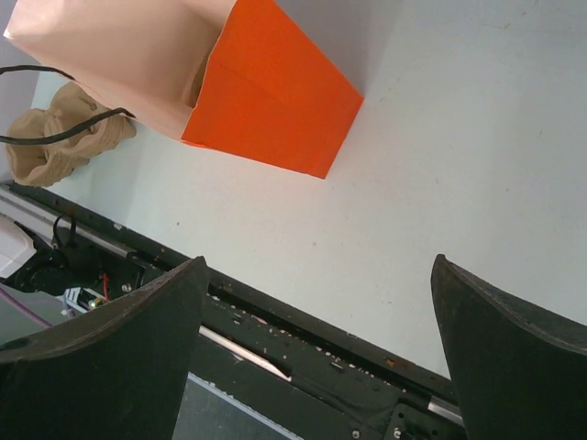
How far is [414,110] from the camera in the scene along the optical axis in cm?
46.1

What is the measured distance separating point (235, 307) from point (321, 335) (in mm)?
131

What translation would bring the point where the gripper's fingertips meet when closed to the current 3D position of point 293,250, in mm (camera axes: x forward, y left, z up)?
(373, 9, -23)

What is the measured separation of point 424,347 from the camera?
0.450 m

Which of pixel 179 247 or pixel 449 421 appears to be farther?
pixel 179 247

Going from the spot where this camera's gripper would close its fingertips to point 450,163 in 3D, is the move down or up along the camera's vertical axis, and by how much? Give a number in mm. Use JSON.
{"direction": "up", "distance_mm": 82}

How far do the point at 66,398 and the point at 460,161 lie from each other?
1.458 ft

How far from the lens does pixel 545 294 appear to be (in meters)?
0.398

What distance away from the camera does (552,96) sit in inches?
15.72

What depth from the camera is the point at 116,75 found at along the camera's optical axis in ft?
1.434

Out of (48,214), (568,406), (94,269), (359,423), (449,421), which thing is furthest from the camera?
(48,214)

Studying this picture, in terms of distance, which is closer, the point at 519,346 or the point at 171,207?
the point at 519,346

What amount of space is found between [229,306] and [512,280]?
0.362 m

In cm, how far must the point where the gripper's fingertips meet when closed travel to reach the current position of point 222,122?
17.6

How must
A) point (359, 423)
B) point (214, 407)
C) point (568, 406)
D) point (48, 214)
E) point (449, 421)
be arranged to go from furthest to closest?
point (48, 214)
point (214, 407)
point (359, 423)
point (449, 421)
point (568, 406)

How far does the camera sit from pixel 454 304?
0.119 m

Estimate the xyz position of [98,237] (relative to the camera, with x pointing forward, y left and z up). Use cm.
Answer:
(66.2, 31.4, -2.9)

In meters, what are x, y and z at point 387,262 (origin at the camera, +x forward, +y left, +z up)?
(0.470, -0.114, -0.051)

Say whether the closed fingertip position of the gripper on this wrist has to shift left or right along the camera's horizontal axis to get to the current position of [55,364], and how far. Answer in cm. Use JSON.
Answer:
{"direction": "left", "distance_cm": 4.8}

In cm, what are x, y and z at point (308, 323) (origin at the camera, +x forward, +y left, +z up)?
(51.2, -2.1, -13.4)

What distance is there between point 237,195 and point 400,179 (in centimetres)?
22.7

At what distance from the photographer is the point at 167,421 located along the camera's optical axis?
0.369ft

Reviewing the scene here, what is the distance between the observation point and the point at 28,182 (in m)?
0.627

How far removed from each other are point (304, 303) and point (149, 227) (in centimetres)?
27.8

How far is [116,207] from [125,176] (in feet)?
0.171

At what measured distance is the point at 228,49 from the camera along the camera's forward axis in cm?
26.0

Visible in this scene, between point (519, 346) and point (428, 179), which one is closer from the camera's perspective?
point (519, 346)
